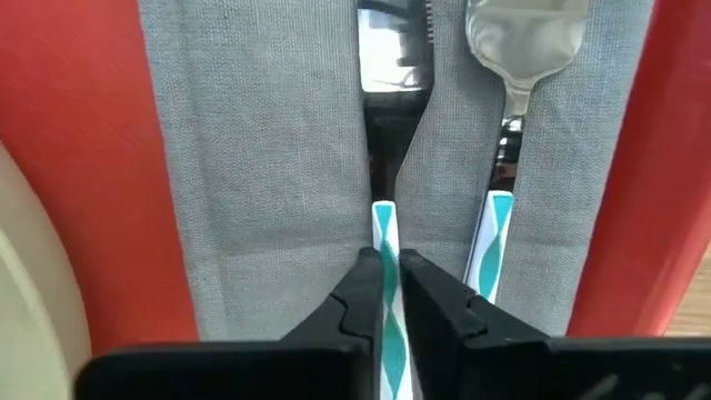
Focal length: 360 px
teleop check: sideways distance from claw to the grey napkin at [267, 167]? (in cm) Format: JSON Positive means right. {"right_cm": -3.7}
Is 6.4 centimetres more than the distance from the fingertips to the knife at [391, 132]? Format: JSON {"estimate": true}
